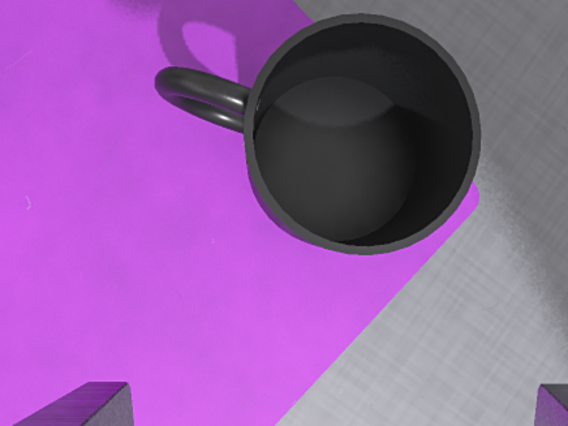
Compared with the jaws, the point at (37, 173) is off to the left.
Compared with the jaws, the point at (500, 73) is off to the right.
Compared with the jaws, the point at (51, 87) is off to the left.
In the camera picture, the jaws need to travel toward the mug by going up.
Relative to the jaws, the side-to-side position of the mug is 6 millimetres to the right.
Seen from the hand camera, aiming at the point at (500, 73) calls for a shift up.
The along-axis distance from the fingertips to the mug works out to 204 millimetres.
